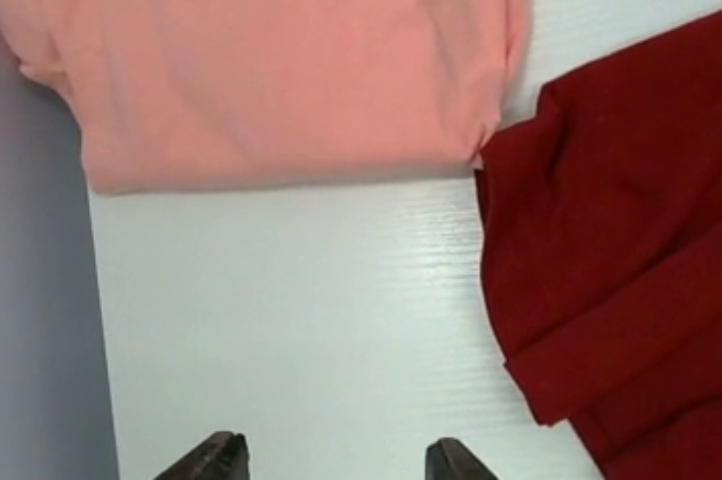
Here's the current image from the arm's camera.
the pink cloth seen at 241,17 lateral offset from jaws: Left by 4 centimetres.
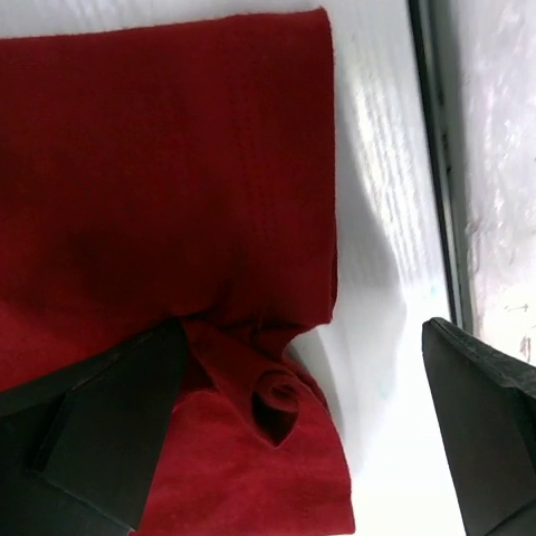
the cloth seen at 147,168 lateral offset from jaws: Left by 4 centimetres.
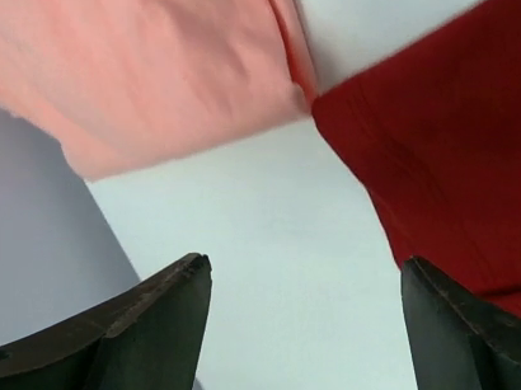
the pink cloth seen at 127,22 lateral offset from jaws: Left by 7 centimetres.
